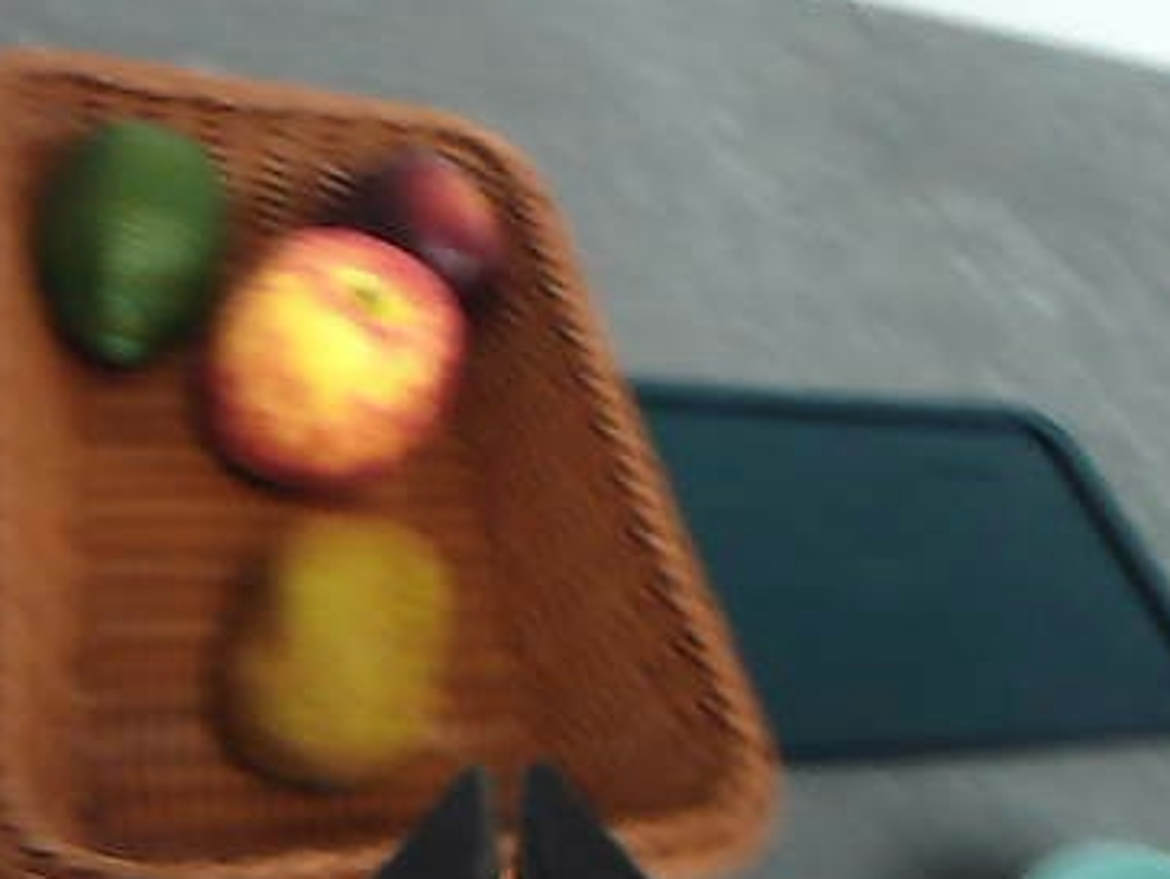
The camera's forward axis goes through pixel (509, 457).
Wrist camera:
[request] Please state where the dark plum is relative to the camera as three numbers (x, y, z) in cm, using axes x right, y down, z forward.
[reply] [-2.5, -7.6, 45.5]
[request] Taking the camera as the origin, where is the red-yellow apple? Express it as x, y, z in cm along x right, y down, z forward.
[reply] [-4.8, -2.9, 39.7]
